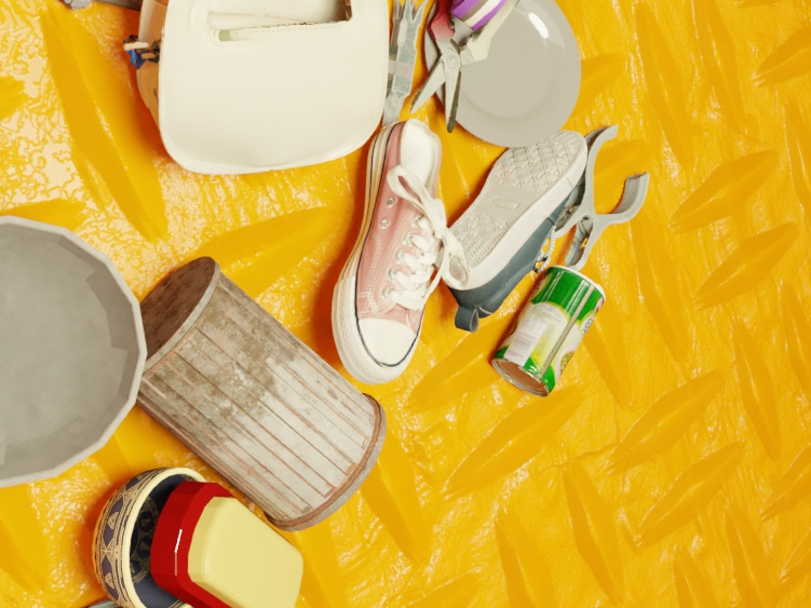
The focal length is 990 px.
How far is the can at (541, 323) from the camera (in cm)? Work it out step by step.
Opposite edges: (581, 273), (515, 386)
True span across the view ≈ 13.1 cm
Span in pixels = √((581 - 515)² + (386 - 273)²) = 131 px
Depth = focal length × true span / span in pixels = 990 × 13.1 / 131 = 99.0 cm
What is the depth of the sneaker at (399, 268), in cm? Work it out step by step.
Opposite edges: (429, 129), (365, 384)
True span across the view ≈ 22.3 cm
Span in pixels = √((429 - 365)² + (384 - 129)²) = 263 px
Depth = focal length × true span / span in pixels = 990 × 22.3 / 263 = 83.9 cm
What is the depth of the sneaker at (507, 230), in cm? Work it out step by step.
Opposite edges: (582, 134), (454, 322)
True span across the view ≈ 21.9 cm
Span in pixels = √((582 - 454)² + (322 - 134)²) = 227 px
Depth = focal length × true span / span in pixels = 990 × 21.9 / 227 = 95.5 cm
